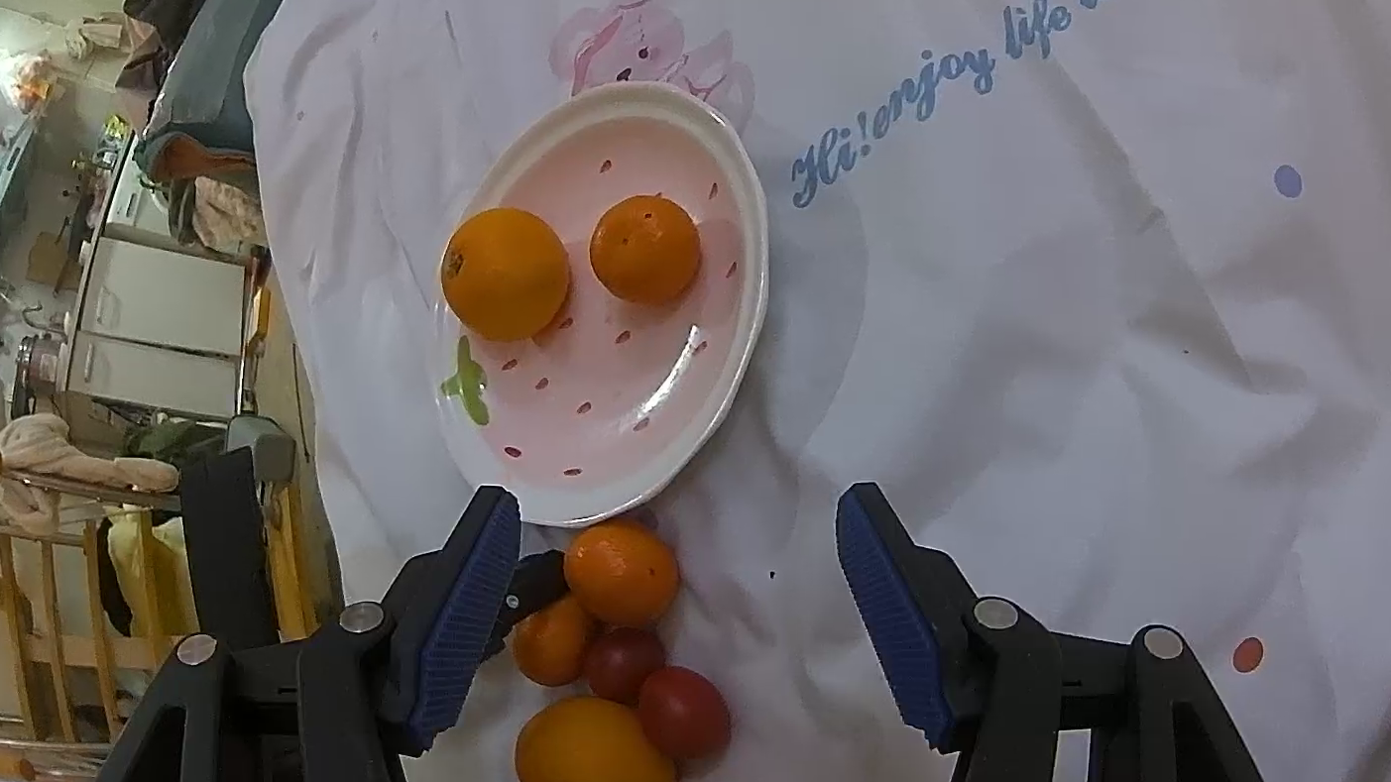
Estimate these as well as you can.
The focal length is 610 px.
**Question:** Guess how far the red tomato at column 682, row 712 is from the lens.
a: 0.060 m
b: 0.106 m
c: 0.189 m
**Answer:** c

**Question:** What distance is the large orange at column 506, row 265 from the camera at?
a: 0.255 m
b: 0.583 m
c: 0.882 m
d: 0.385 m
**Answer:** a

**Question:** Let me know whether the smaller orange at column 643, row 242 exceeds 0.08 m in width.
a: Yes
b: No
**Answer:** b

